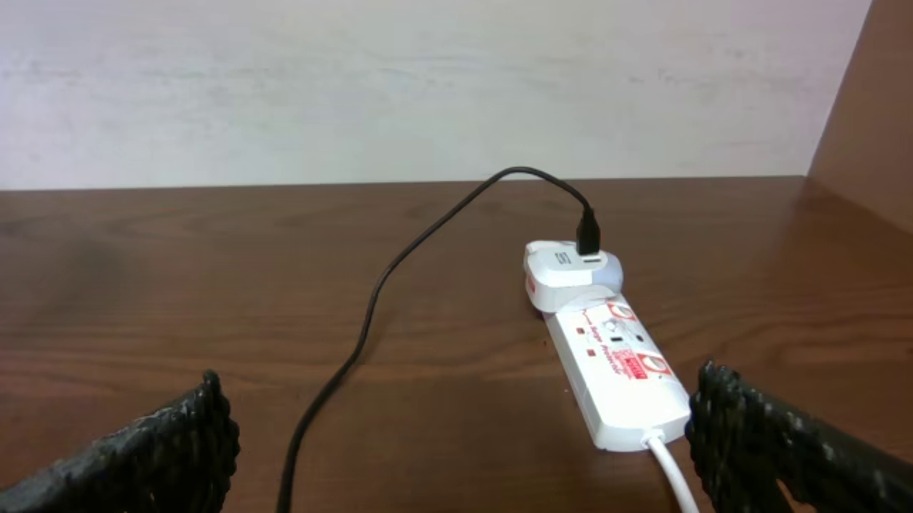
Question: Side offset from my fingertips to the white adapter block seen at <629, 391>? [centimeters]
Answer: Right: 10 centimeters.

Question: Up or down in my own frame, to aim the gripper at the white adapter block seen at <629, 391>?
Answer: Down.

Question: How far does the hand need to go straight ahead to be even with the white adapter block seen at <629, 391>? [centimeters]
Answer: ~15 centimeters.

